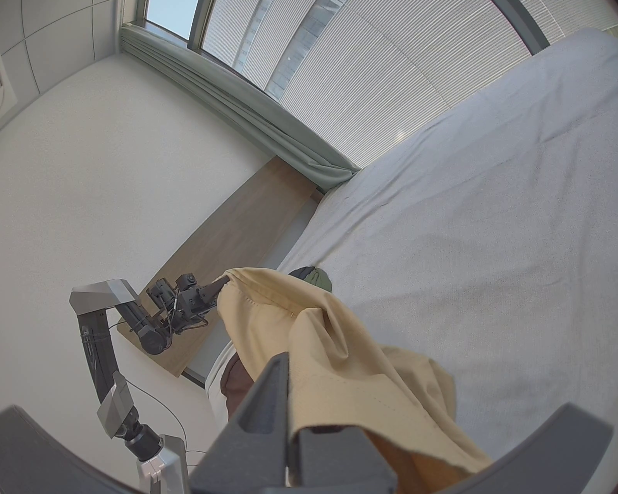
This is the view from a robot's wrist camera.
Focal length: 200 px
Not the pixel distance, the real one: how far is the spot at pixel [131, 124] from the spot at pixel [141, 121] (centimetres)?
7.2
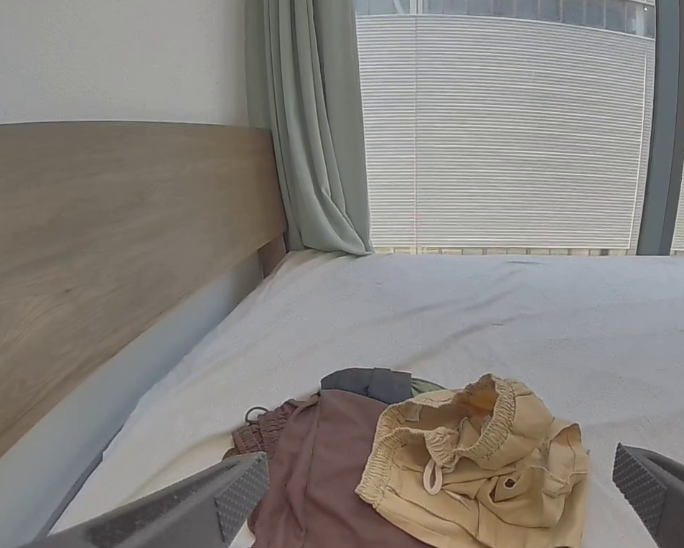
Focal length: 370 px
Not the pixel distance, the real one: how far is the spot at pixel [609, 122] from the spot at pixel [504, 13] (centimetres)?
63.9
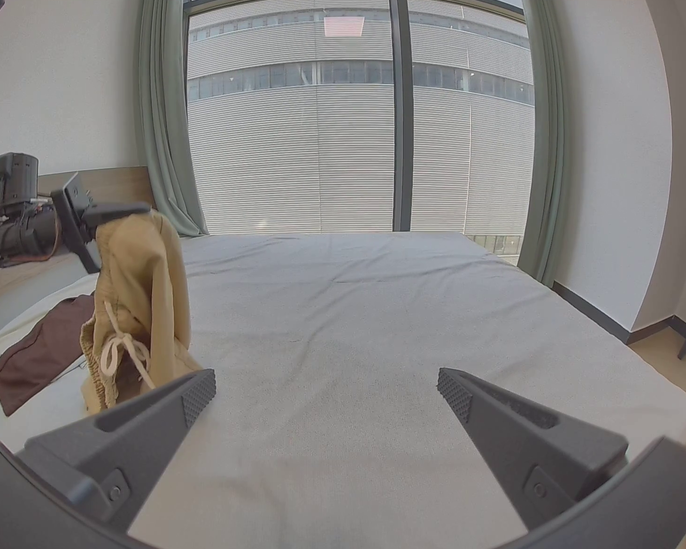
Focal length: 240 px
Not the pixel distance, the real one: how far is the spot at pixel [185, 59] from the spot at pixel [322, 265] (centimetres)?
160.5
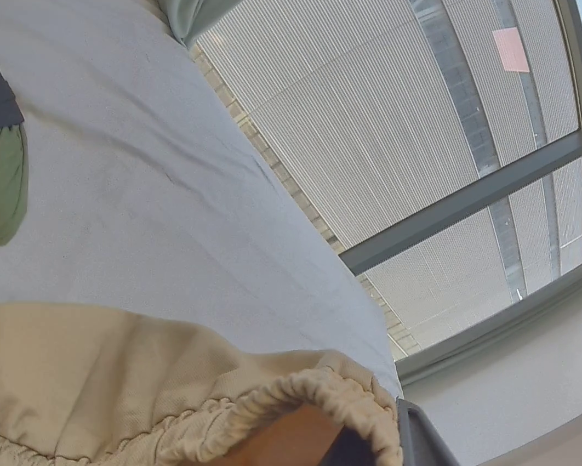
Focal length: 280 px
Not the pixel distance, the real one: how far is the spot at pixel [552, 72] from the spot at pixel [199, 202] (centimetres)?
168.5
